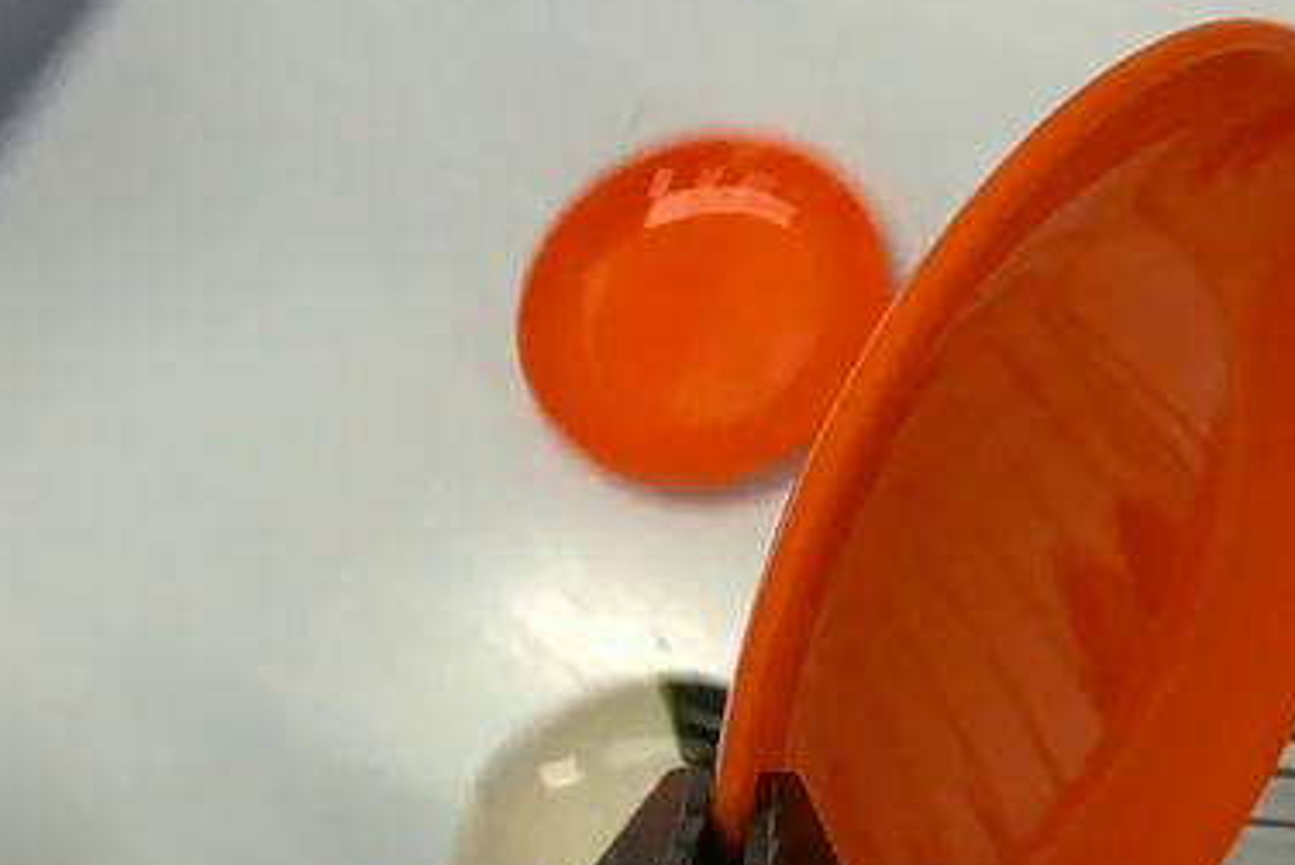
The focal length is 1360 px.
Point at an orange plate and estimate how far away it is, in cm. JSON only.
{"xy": [704, 294], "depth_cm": 55.1}
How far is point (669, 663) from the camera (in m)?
0.518
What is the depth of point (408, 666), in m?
0.544
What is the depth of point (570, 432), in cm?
54.2
